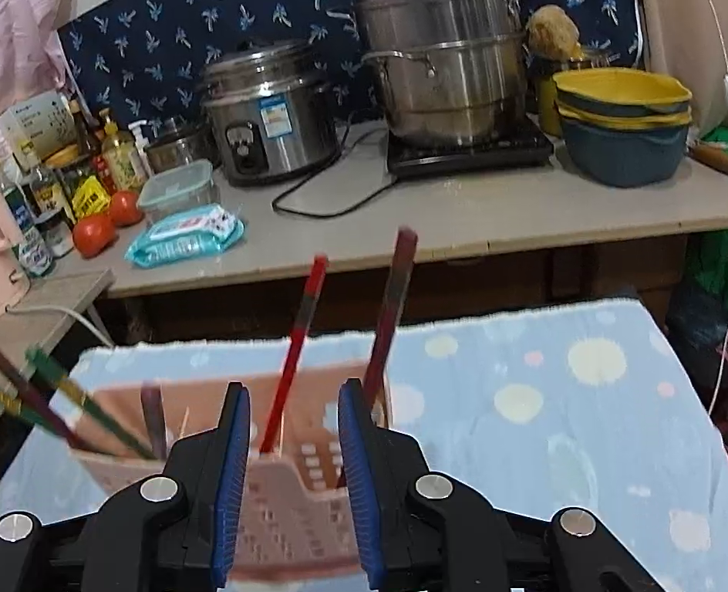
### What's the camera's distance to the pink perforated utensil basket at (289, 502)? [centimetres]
24.1 centimetres

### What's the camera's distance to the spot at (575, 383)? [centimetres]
40.3 centimetres

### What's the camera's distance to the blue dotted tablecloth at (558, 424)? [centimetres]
37.2 centimetres

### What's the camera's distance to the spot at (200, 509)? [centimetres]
7.4 centimetres

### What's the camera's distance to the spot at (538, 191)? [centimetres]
68.0 centimetres

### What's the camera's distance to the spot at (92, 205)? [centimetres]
92.0 centimetres

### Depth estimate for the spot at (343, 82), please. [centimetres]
106.1 centimetres

